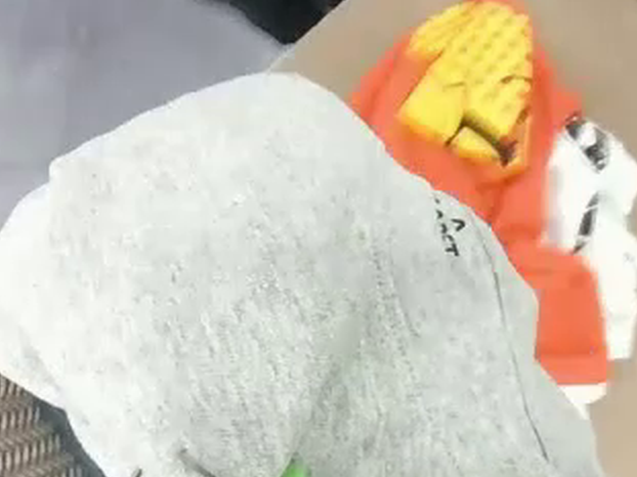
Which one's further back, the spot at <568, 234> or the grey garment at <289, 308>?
The spot at <568, 234>.
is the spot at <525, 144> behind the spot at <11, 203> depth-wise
No.
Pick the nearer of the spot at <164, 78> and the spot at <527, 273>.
The spot at <527, 273>.
